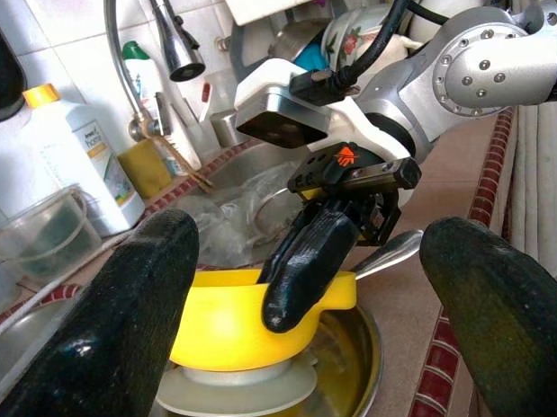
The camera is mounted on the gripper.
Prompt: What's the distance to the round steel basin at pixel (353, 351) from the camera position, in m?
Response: 0.233m.

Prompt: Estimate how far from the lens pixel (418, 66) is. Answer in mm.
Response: 234mm.

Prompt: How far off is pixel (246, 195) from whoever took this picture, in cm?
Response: 72.9cm.

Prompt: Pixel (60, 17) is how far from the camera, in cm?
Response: 57.7cm.

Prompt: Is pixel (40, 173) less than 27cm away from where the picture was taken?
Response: No.

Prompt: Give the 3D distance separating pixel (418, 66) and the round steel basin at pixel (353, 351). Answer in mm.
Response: 191mm.

